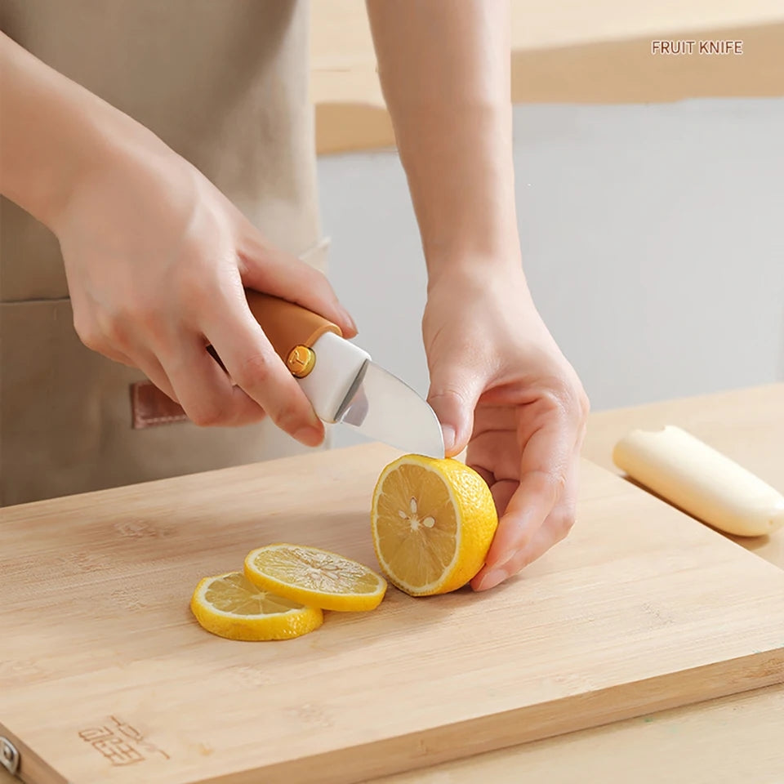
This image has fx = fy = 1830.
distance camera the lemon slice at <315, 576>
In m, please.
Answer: 0.739 meters
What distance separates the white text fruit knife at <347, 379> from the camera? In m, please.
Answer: 0.732 meters
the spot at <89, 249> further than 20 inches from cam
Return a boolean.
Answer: true
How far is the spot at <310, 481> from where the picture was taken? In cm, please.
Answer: 85.1 centimeters
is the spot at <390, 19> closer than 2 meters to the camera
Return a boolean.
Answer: true
